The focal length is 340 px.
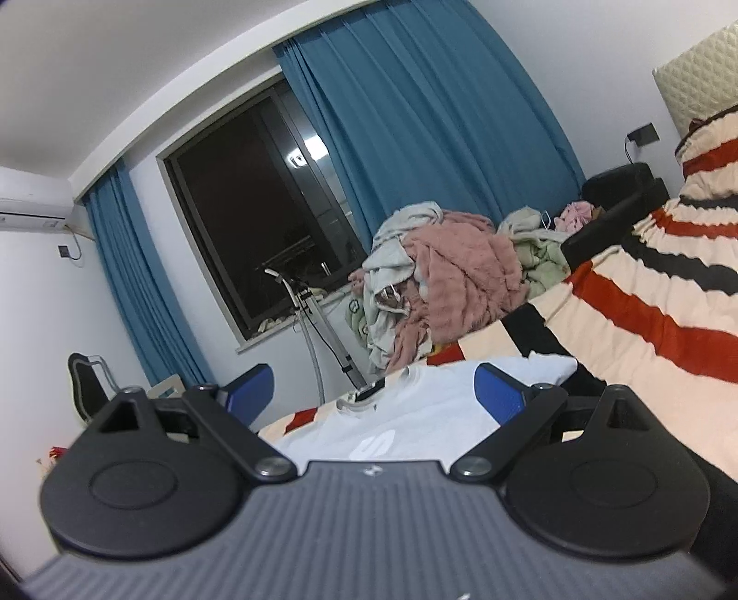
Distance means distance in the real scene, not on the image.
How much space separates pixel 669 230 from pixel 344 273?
165.1 cm

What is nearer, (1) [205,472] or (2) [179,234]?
(1) [205,472]

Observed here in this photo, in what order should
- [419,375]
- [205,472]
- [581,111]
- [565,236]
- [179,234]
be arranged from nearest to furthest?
1. [205,472]
2. [419,375]
3. [565,236]
4. [581,111]
5. [179,234]

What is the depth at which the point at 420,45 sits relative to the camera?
5.593ft

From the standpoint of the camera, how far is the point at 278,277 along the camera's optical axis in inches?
64.91

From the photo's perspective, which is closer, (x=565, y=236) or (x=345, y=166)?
(x=565, y=236)

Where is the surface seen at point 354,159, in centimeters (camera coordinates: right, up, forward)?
(-11.7, 70.2, 179.9)

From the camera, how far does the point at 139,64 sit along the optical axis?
1.362 m

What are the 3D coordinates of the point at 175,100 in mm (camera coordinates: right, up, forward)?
(-1250, 1167, 1651)

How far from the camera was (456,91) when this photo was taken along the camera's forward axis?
1739 millimetres

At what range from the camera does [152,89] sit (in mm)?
1612

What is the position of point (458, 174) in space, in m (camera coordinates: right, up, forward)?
(0.464, 0.627, 1.815)

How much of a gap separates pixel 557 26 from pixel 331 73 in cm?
131.3

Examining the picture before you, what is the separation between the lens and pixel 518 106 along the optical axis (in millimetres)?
1747

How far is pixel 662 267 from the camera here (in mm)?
555

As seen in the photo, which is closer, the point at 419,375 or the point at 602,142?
the point at 419,375

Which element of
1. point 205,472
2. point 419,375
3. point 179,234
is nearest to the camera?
point 205,472

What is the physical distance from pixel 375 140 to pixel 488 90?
0.765 metres

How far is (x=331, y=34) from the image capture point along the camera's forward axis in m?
1.713

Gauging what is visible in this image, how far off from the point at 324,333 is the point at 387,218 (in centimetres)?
69.9

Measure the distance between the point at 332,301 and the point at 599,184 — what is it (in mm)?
1640

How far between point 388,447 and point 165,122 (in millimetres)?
2345

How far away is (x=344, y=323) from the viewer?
1822mm
